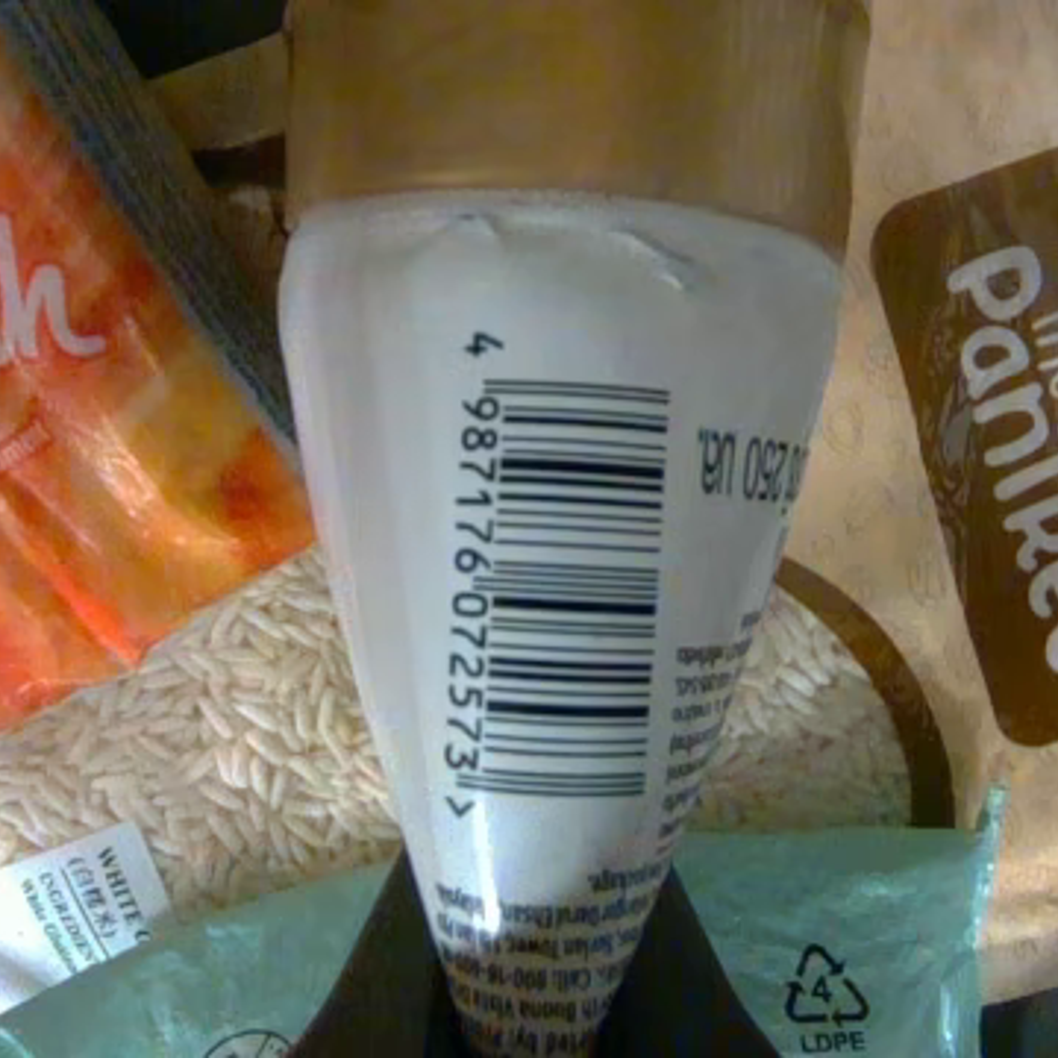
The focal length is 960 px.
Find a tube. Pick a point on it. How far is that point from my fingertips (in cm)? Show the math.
Where the fingertips would meet: at (533, 869), depth: about 9.5 cm
Tube: at (571, 160), depth: about 5.8 cm
Forward = object depth - fingertip depth = 5.8 - 9.5 = -3.7 cm
Right of the fingertips: about 0.3 cm
Down from the fingertips: about -5.6 cm
Distance = sqrt(forward^2 + right^2 + down^2) = sqrt((-3.7)^2 + 0.3^2 + (-5.6)^2) = 6.7 cm
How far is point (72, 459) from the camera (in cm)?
8.7
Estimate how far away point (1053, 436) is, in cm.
11.3
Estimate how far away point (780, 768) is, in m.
0.12
